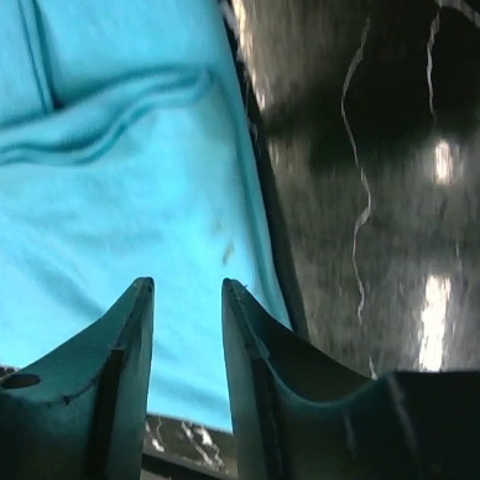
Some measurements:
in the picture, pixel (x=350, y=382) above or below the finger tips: below
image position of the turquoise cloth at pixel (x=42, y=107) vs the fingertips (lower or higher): higher
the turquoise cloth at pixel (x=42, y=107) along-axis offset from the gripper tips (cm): 5.4
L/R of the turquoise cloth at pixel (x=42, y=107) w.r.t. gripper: left
